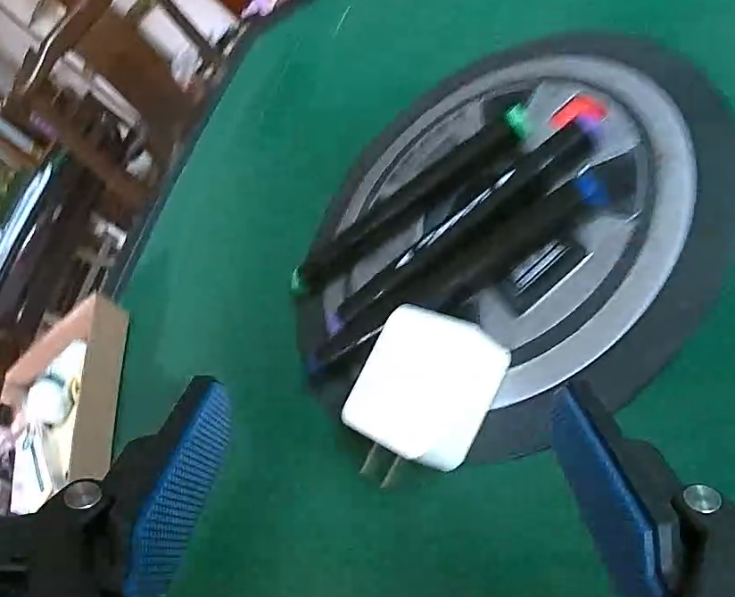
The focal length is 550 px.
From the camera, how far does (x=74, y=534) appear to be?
68mm

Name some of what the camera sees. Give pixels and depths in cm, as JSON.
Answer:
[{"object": "round grey dish", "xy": [671, 194], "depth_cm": 17.7}, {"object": "white plug adapter", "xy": [428, 398], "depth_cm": 17.7}]

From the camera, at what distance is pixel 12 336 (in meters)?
1.418

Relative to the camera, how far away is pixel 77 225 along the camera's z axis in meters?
1.638

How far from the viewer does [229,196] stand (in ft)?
1.429

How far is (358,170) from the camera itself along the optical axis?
32.1 centimetres

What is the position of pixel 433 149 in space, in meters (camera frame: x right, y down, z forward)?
(0.035, -0.079, 0.283)

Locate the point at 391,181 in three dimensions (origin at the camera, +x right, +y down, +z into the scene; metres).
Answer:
(0.013, -0.063, 0.293)

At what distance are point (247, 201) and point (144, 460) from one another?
0.341 metres

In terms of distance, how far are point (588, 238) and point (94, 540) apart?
185 mm

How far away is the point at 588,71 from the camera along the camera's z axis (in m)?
0.232

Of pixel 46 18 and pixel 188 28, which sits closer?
pixel 188 28

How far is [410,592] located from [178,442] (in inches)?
4.81

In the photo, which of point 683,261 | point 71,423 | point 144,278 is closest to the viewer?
point 683,261

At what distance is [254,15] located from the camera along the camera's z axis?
7.311ft

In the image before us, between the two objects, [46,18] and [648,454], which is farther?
[46,18]

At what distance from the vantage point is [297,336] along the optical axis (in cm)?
28.2

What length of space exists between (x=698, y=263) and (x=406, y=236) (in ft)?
0.454
